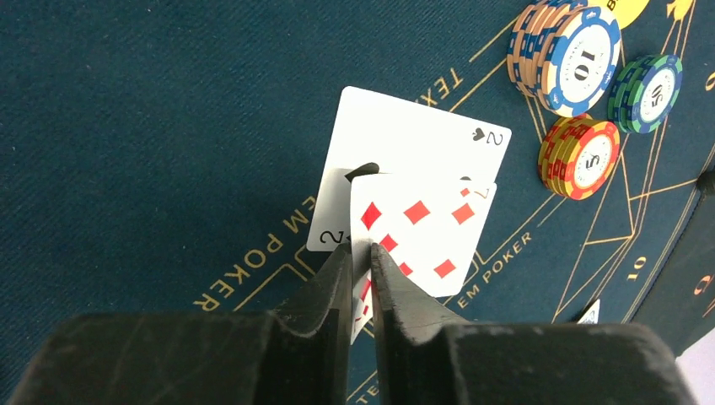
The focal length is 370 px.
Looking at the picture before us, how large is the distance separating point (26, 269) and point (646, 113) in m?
0.267

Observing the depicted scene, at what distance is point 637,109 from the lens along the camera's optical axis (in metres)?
0.185

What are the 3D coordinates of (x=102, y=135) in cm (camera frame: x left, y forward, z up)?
(7.0, 9.7, 1.9)

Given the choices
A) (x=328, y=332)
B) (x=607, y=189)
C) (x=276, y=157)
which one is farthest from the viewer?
(x=607, y=189)

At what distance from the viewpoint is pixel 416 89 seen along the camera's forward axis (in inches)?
5.38

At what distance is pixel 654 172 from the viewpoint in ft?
0.806

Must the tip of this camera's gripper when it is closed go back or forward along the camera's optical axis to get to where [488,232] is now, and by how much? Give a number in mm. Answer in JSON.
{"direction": "forward", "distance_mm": 40}

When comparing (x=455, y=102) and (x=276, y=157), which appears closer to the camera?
(x=276, y=157)

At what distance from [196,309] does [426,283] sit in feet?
0.325

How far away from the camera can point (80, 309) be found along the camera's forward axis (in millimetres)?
112

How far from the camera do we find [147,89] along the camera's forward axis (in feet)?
0.322

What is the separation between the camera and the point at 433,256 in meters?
0.166

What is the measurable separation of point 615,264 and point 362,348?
212 millimetres

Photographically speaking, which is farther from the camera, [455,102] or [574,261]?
[574,261]

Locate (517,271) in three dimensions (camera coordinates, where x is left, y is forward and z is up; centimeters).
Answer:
(-9.0, 21.5, -3.7)

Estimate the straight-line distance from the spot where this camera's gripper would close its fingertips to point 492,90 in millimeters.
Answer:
94

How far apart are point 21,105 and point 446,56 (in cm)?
12.8

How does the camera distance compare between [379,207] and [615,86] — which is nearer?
[379,207]

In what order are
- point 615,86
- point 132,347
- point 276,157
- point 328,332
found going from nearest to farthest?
point 132,347 → point 328,332 → point 276,157 → point 615,86

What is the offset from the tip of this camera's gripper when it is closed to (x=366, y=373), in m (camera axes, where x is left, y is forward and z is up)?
(-0.003, 0.039, -0.059)

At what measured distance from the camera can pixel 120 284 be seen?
0.376 feet

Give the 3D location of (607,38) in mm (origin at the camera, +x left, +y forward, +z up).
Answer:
(-93, 139, 65)

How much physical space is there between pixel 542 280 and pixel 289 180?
0.183 m

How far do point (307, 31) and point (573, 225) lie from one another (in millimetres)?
196

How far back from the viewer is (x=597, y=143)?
0.573ft

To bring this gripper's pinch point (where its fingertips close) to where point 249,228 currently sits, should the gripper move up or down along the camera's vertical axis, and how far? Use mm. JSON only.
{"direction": "up", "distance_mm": 19}

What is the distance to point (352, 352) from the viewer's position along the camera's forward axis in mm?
177
